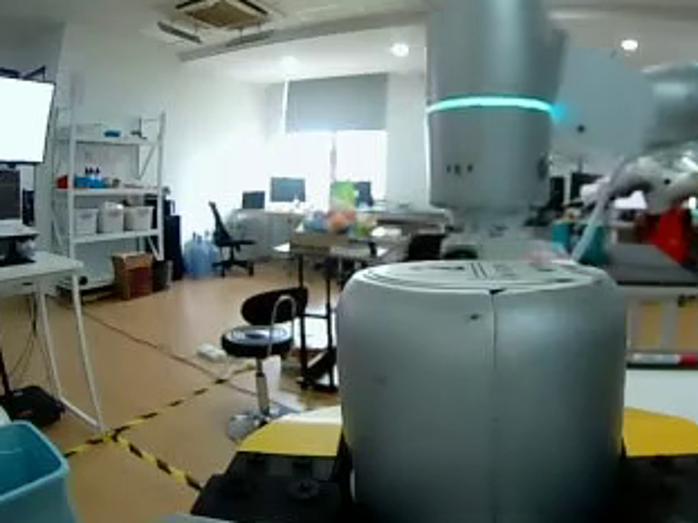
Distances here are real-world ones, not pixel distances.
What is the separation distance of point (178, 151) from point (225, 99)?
933 mm

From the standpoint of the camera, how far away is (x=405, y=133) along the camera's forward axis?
16.582 feet

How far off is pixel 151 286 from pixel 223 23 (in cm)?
254.0

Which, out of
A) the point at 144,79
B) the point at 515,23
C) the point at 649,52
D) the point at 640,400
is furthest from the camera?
the point at 144,79

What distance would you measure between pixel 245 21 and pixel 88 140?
6.130 ft

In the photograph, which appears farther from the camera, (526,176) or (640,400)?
(640,400)

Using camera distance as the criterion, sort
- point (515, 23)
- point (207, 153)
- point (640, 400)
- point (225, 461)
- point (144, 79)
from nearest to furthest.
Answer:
1. point (515, 23)
2. point (640, 400)
3. point (225, 461)
4. point (144, 79)
5. point (207, 153)

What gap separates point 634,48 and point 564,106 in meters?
4.458

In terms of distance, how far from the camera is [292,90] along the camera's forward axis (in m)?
5.624

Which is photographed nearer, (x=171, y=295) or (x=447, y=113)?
(x=447, y=113)

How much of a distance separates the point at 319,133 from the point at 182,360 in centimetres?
351.5

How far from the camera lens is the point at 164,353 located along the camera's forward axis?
288.0cm

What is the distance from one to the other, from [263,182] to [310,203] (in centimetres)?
87.6

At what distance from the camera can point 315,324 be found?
3250 mm

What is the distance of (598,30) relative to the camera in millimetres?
3359

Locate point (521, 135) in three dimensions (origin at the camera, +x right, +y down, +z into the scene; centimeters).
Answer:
(11.8, -8.7, 30.6)

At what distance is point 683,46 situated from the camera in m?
3.250

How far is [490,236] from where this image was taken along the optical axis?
33.3 cm

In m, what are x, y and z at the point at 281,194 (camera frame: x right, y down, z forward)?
(-0.838, -0.790, 5.744)

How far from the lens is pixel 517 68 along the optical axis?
0.297 m

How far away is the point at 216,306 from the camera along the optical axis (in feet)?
13.245

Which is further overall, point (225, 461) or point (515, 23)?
point (225, 461)

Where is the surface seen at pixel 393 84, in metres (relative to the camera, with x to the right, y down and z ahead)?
(0.442, -1.969, 5.051)
